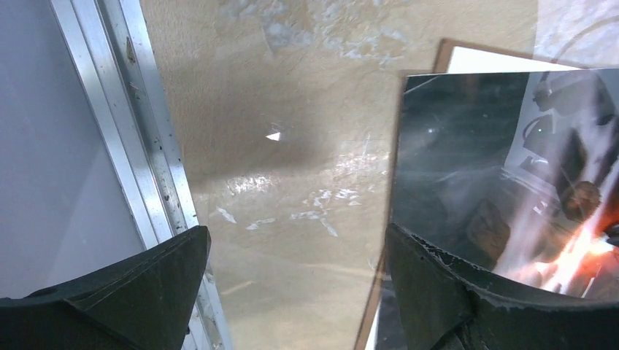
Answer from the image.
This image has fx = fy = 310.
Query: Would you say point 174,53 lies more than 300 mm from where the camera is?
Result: no
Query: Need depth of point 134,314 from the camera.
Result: around 83 mm
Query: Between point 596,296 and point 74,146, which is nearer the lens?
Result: point 74,146
